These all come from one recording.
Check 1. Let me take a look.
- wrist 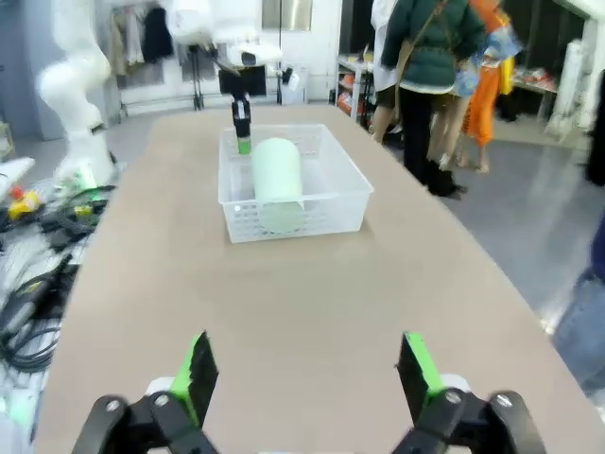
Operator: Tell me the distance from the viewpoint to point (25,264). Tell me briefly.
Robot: Depth: 0.6 m.
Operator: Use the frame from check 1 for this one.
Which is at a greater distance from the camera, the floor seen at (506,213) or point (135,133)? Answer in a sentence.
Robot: Point (135,133) is deeper.
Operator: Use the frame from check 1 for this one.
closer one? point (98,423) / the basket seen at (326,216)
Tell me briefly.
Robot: Point (98,423), it seems.
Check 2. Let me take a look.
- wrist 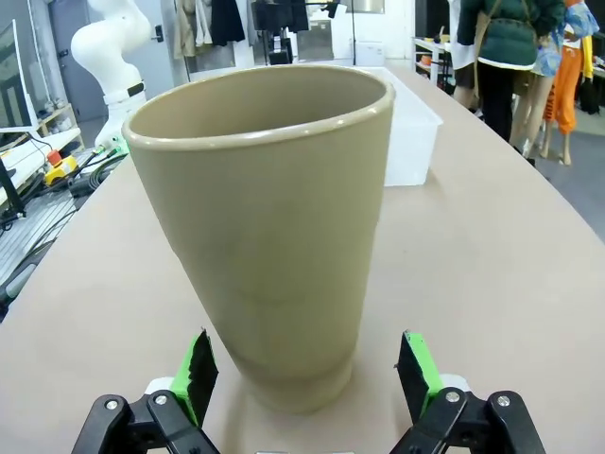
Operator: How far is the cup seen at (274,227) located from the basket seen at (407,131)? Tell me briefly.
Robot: Just about 0.3 m.
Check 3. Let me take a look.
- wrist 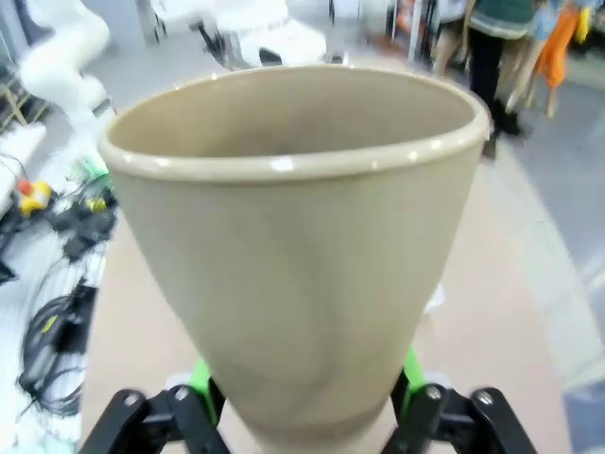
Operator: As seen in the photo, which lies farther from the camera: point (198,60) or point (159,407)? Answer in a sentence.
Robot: That's point (198,60).
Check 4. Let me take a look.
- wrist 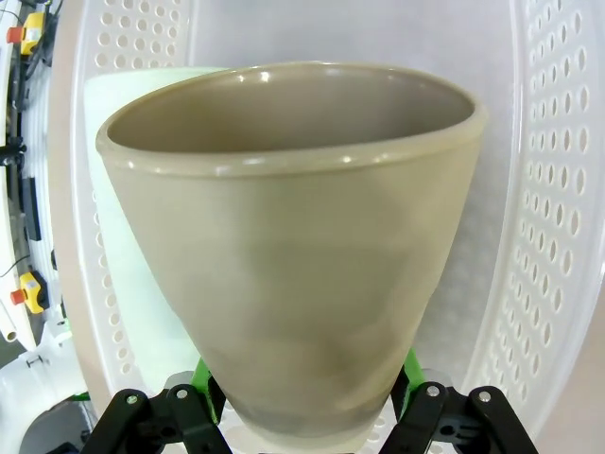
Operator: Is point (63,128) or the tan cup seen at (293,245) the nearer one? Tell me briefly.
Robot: The tan cup seen at (293,245), I think.
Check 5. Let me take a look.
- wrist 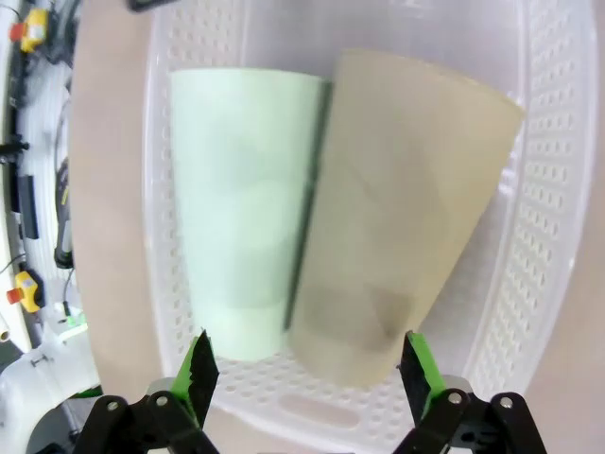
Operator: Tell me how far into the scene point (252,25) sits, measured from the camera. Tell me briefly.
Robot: Depth: 0.2 m.
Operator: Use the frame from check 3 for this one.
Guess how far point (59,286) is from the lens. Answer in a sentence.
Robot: The camera is 0.6 m from point (59,286).
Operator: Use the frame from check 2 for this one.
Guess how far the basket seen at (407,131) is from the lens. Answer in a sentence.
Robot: Its depth is about 0.3 m.
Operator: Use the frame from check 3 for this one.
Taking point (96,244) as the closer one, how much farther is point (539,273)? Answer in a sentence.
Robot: The gap is 0.7 m.
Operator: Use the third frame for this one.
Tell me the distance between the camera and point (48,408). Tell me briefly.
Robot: 0.4 m, roughly.
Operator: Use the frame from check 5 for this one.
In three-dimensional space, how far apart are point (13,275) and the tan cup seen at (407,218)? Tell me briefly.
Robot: roughly 0.9 m
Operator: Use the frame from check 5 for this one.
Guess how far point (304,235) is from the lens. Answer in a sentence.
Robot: It's roughly 0.2 m from the lens.
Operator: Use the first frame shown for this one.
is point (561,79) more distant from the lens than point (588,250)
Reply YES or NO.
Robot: YES
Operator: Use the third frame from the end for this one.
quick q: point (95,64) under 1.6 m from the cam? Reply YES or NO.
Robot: NO
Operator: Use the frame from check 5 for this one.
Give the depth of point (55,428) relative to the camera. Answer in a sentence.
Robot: I'd estimate 1.9 m.
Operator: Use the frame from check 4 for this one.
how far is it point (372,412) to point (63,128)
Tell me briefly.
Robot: Just about 0.4 m.
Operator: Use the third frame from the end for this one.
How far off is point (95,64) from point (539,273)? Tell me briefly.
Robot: About 4.3 m, straight-line.
